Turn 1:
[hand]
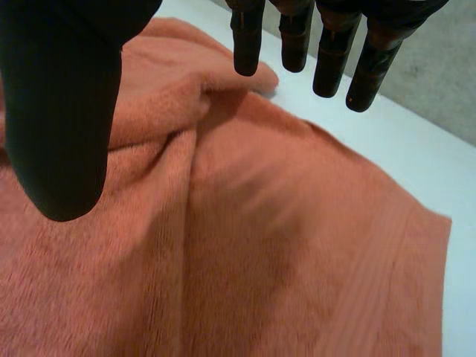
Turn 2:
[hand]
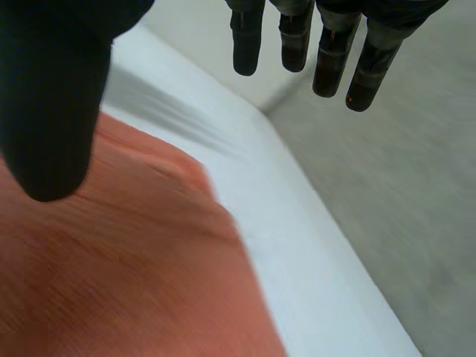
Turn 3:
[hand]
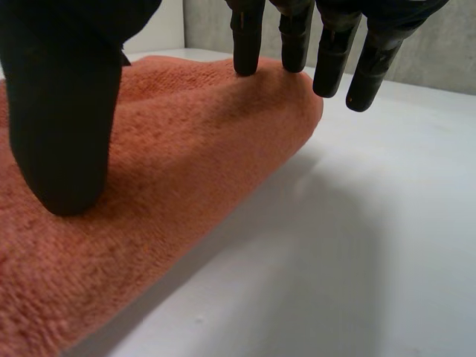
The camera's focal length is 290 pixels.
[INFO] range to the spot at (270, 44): 27.2 inches
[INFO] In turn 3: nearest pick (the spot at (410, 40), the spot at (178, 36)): The spot at (410, 40)
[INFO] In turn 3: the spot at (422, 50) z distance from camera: 20.1 inches
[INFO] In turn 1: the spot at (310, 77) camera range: 23.6 inches
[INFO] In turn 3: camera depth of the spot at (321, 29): 23.7 inches
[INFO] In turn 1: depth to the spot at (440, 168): 20.2 inches
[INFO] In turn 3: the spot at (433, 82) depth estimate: 20.4 inches
